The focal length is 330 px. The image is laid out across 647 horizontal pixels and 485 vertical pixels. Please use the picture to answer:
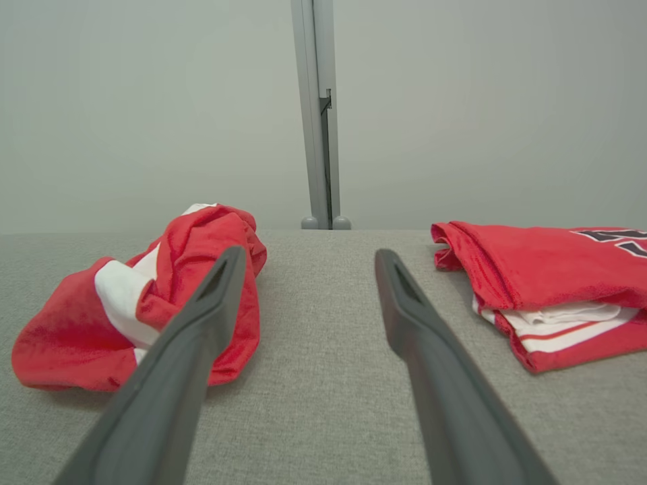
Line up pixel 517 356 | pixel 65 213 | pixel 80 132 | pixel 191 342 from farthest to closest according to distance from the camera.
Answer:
pixel 65 213 → pixel 80 132 → pixel 517 356 → pixel 191 342

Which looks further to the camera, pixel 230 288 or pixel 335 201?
pixel 335 201

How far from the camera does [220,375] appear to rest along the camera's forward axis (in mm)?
205

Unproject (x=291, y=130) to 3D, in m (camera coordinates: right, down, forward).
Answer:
(-0.062, -0.217, 0.630)

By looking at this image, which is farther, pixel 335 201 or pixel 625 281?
pixel 335 201

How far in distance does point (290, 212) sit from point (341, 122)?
0.720 ft

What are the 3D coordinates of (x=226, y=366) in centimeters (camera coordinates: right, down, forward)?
(-6.2, 7.9, 20.7)

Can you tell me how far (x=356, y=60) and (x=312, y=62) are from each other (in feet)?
0.256

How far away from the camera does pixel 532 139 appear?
1.897ft

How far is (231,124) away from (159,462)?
2.177ft

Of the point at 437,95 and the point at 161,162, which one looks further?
the point at 161,162

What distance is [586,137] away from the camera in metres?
0.562

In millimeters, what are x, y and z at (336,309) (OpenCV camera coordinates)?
(11, 57, 279)

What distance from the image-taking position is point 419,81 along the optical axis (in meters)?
0.558

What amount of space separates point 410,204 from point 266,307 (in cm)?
47.1

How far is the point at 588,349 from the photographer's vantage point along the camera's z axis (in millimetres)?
222

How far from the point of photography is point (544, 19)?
489 mm

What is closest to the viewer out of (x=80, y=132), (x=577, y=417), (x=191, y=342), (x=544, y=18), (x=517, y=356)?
(x=191, y=342)

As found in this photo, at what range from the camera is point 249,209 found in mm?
729

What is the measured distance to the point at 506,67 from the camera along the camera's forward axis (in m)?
0.529

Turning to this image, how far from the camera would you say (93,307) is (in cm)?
19.5

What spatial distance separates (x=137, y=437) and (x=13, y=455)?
0.230 m

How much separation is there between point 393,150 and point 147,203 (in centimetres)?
57.1
